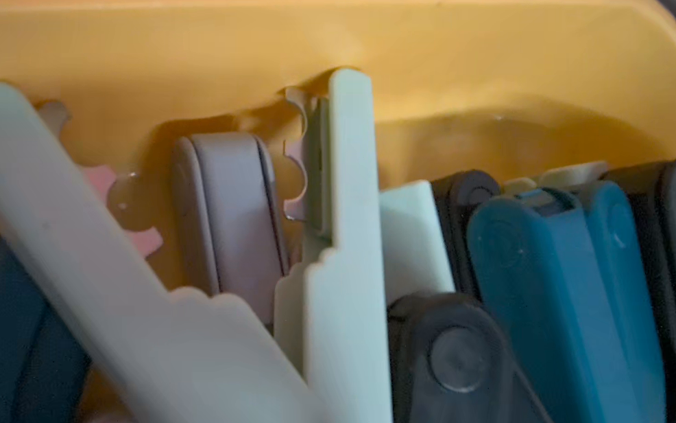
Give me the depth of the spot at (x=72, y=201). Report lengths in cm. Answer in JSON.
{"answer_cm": 8.8}
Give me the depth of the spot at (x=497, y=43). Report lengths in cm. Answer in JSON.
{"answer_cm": 18.6}
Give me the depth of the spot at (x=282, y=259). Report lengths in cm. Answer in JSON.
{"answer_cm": 14.0}
